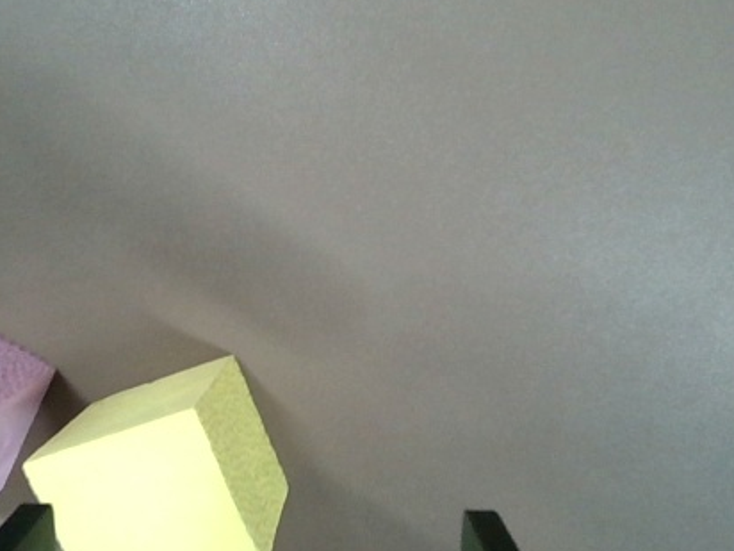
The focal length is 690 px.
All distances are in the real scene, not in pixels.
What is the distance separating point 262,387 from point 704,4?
8.10 inches

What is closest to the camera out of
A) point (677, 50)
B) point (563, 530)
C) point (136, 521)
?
point (136, 521)

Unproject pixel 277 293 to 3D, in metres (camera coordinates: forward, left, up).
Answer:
(0.262, 0.035, -0.007)

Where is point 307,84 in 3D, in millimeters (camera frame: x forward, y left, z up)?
(249, 22, 69)

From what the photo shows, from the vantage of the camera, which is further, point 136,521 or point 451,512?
point 451,512

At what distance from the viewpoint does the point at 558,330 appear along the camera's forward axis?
26.1 centimetres

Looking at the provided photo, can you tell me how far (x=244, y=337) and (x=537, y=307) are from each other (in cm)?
11.0

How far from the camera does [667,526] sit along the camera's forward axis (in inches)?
10.76

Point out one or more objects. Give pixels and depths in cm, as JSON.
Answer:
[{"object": "yellow block", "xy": [161, 489], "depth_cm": 21.4}]

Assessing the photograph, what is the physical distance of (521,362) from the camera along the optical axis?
0.866ft

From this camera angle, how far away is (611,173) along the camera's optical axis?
25.1cm

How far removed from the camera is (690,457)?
0.27 meters

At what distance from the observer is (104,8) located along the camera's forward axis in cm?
24.6

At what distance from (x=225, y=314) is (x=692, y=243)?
0.17 m

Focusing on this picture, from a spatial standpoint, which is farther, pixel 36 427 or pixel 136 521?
pixel 36 427

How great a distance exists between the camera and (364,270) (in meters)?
0.26

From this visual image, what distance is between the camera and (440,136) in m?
0.25

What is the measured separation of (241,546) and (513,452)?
0.11 meters
